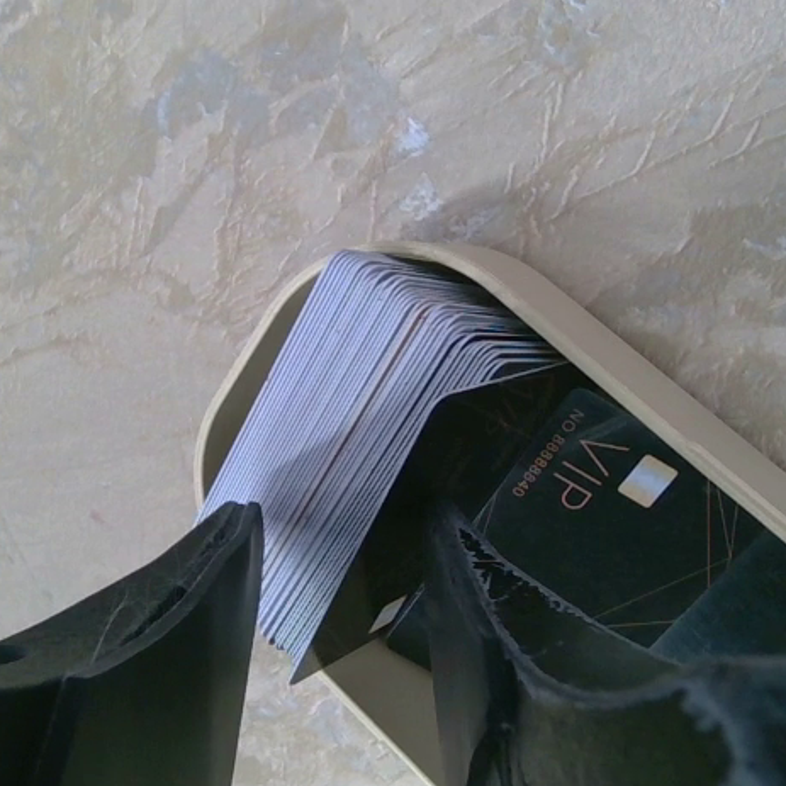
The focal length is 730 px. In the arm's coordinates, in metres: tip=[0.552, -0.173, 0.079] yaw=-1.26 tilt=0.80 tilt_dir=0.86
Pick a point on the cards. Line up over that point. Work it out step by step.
Cards: pixel (362, 406)
Spot straight below the gripper: (341, 517)
Gap right in the image ~ 0.009 m
Gap up in the image ~ 0.024 m
Image right, in the arm's axes = (cos(yaw), sin(yaw)) = (cos(-1.26), sin(-1.26)) = (0.306, -0.952)
Image up, in the arm's axes = (-sin(yaw), cos(yaw)) = (0.952, 0.306)
Move = gap right * image right + gap up * image up = 0.009 * (0.306, -0.952) + 0.024 * (0.952, 0.306) = (0.026, -0.001) m
New position = tip + move = (0.552, -0.173) + (0.026, -0.001) = (0.578, -0.174) m
Length of the move = sqrt(0.026**2 + (-0.001)**2) = 0.026 m
Lined up before the move (within 0.02 m)? 0.026 >= 0.02, so no
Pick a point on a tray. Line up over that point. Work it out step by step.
Tray: pixel (668, 406)
Spot straight below the gripper: (341, 517)
Gap right in the image ~ 0.059 m
Gap up in the image ~ 0.025 m
Image right, in the arm's axes = (cos(yaw), sin(yaw)) = (cos(-1.26), sin(-1.26)) = (0.306, -0.952)
Image up, in the arm's axes = (-sin(yaw), cos(yaw)) = (0.952, 0.306)
Move = gap right * image right + gap up * image up = 0.059 * (0.306, -0.952) + 0.025 * (0.952, 0.306) = (0.042, -0.049) m
New position = tip + move = (0.552, -0.173) + (0.042, -0.049) = (0.594, -0.222) m
Length of the move = sqrt(0.042**2 + (-0.049)**2) = 0.065 m
Lined up before the move (within 0.02 m)? 0.065 >= 0.02, so no
